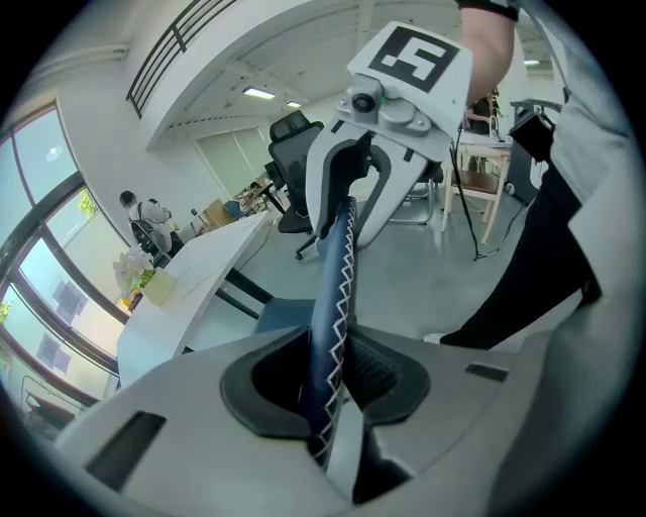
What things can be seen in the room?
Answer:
A white table, flowers, chairs, windows, people, ceiling lights and a railing.
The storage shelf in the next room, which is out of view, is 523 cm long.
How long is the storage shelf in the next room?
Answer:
523 cm
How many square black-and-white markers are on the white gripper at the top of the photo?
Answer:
There is one black-and-white marker.
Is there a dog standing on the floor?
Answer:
No, there is no dog in view.
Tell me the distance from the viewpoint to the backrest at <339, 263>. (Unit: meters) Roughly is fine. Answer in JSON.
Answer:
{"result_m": 0.1}
